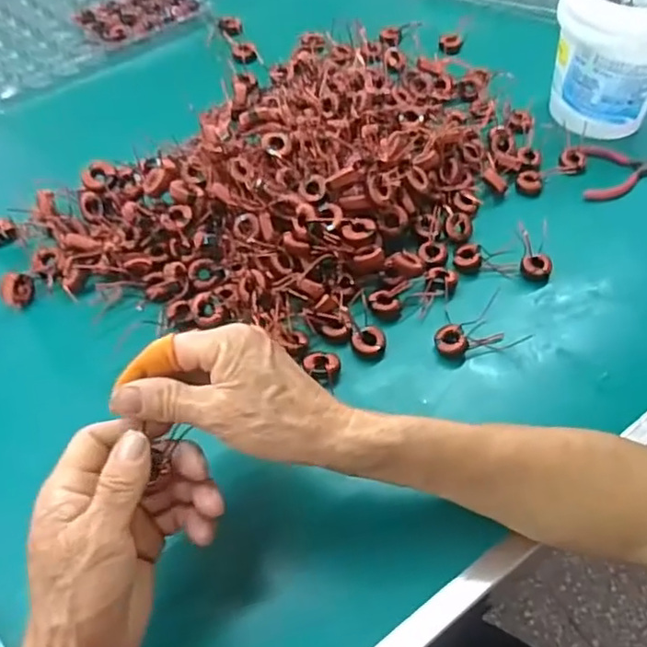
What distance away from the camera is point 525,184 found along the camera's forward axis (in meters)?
0.587

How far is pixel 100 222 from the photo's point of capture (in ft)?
1.909

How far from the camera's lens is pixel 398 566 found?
427 mm

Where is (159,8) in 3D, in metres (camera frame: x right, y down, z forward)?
(-0.180, -0.365, 0.802)

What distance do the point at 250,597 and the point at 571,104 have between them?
22.17 inches

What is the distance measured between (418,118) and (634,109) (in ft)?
0.767

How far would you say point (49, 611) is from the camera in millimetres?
306

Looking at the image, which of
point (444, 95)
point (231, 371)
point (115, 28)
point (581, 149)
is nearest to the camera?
point (231, 371)

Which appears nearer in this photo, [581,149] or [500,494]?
[500,494]

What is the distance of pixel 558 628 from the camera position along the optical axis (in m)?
0.963

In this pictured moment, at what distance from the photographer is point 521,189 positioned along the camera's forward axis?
590 millimetres

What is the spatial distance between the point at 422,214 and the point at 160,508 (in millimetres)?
334

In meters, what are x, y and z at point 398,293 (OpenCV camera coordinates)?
(0.068, -0.023, 0.519)

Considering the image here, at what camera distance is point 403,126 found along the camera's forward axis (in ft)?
1.982

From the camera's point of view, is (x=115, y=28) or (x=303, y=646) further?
(x=115, y=28)

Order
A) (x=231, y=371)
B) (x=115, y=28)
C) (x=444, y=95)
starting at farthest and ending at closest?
(x=115, y=28) → (x=444, y=95) → (x=231, y=371)

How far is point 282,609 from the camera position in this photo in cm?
41.1

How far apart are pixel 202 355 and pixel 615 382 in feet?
1.022

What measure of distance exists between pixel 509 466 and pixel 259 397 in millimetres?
152

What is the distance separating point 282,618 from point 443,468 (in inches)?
6.25

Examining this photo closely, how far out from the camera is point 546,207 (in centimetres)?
56.8

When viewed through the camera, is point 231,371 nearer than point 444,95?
Yes

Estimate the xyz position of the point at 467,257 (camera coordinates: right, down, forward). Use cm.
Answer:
(13.1, -5.7, 53.5)
